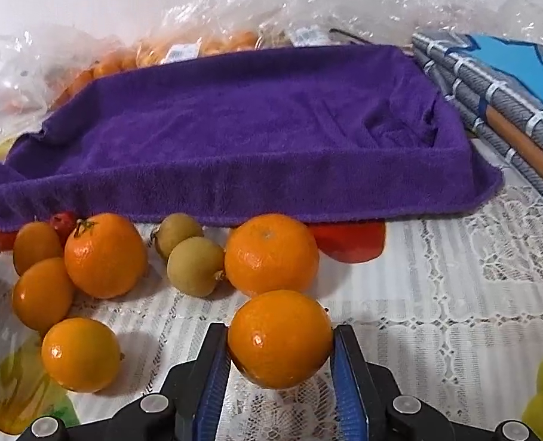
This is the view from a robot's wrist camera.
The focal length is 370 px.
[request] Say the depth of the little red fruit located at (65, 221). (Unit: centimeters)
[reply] Approximately 20.2 cm.
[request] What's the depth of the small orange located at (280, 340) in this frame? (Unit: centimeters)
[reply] About 10.1 cm from the camera.
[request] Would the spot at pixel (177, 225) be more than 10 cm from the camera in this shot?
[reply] yep
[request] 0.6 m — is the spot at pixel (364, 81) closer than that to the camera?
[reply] yep
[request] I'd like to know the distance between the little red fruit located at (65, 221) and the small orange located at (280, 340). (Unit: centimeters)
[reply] I'd say 16.8 cm.
